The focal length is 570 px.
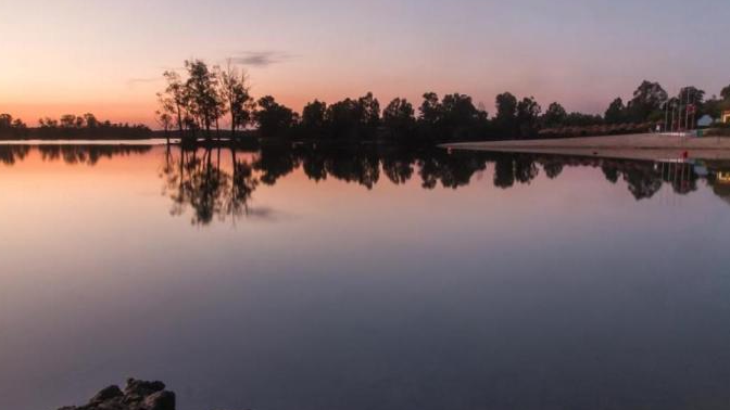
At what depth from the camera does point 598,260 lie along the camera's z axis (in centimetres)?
1392

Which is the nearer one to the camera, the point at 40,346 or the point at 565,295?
the point at 40,346

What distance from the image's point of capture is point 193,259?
14014 mm

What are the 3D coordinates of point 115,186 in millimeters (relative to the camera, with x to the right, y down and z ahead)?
(-13764, -1031, 31622)

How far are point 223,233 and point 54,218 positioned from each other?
7140 mm

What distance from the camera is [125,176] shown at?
125ft

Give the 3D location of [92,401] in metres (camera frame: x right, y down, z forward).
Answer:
(-2.98, 2.17, 6.23)

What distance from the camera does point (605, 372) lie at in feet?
24.6

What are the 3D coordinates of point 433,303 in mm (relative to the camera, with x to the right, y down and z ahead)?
(1298, 1849, 10608)

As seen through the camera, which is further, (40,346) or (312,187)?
(312,187)

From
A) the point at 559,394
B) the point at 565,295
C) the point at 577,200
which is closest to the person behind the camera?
the point at 559,394

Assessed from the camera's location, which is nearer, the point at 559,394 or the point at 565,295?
the point at 559,394

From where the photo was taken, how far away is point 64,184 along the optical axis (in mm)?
32166

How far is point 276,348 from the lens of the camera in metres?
8.51

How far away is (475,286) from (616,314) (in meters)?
2.78

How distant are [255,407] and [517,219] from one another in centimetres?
1528

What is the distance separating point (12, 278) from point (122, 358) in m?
5.67

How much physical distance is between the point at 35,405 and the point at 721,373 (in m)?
8.69

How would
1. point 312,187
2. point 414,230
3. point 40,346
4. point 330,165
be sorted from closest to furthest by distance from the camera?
point 40,346 < point 414,230 < point 312,187 < point 330,165

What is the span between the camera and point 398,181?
117ft

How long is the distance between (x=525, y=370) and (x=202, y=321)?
210 inches

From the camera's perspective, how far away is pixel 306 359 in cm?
811

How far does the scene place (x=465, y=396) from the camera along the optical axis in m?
6.90
